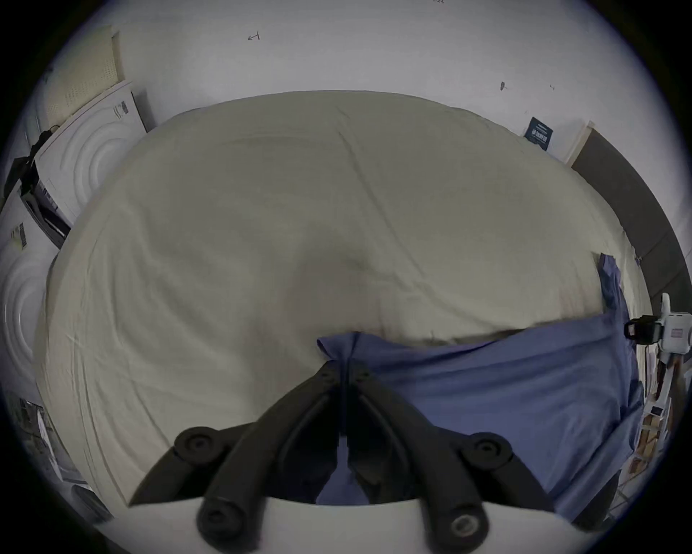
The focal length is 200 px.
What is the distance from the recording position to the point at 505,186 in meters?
0.23

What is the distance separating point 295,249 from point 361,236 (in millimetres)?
52

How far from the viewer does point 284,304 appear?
128 millimetres

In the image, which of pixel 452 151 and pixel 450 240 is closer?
pixel 450 240

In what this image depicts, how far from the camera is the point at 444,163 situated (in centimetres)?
23.2

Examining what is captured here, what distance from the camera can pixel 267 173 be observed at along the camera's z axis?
197 mm

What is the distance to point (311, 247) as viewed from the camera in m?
0.15

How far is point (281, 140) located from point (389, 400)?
12.68 inches

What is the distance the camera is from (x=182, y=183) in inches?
7.79

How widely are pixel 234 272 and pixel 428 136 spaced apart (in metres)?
0.36

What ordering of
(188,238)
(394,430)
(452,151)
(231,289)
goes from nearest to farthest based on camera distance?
(394,430) → (231,289) → (188,238) → (452,151)

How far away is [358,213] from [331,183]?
0.166ft

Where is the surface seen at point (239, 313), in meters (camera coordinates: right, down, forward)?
(-0.072, 0.024, 0.124)

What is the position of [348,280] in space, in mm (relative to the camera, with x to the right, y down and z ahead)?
(1, 2, 138)

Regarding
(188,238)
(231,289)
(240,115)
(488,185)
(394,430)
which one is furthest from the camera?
(240,115)

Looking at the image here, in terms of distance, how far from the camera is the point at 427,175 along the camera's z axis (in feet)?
0.68

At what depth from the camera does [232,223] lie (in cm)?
16.0

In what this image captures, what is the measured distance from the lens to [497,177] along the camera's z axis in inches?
9.28

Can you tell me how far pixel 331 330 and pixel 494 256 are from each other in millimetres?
157

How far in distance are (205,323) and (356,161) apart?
0.22 m

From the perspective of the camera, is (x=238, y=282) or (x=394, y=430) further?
(x=238, y=282)

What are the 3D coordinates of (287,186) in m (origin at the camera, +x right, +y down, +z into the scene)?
(-0.059, -0.091, 0.185)

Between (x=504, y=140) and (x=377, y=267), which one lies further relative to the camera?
(x=504, y=140)
